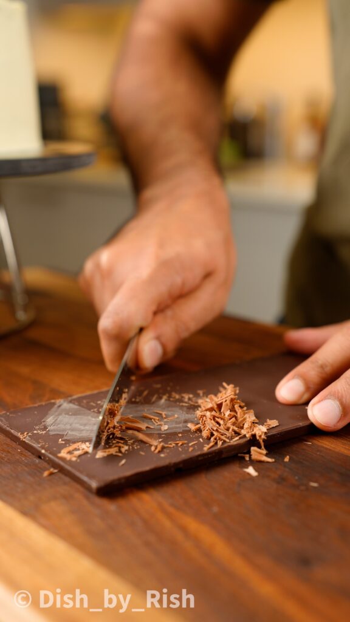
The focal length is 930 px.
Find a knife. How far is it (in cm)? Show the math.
Pixel: (116, 393)
Edges: (91, 452), (138, 333)
Size in pixels = √((138 - 91)² + (452 - 333)²) = 128 px
True size ≈ 10.5 cm
Distance = focal length × true size / size in pixels = 930 × 10.5 / 128 = 76.3 cm
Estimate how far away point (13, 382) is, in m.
0.831
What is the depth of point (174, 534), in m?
0.610
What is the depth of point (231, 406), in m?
0.733
